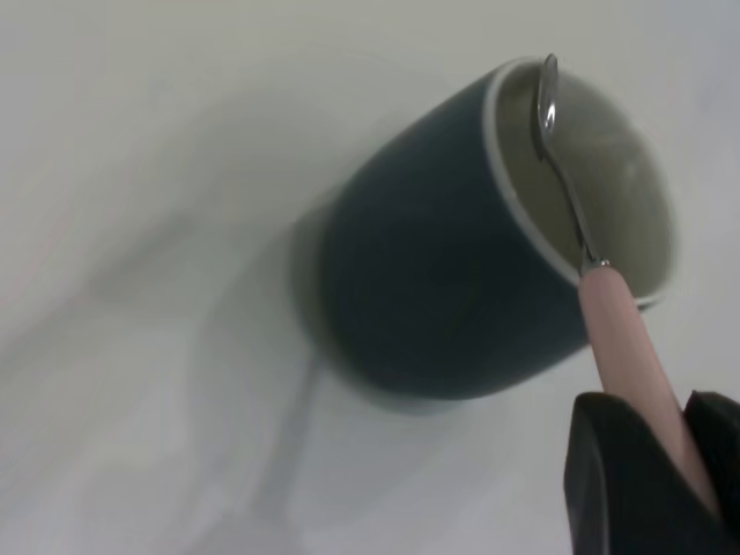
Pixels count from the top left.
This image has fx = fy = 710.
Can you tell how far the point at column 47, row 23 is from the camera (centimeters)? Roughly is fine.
About 23 cm.
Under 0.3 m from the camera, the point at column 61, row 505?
Yes.
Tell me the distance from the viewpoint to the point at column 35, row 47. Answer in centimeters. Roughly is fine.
About 23 cm.
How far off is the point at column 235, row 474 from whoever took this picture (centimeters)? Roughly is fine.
About 21 cm.
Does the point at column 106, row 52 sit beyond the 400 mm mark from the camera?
No.
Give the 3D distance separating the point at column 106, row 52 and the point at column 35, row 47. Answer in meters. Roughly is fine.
About 0.02 m.
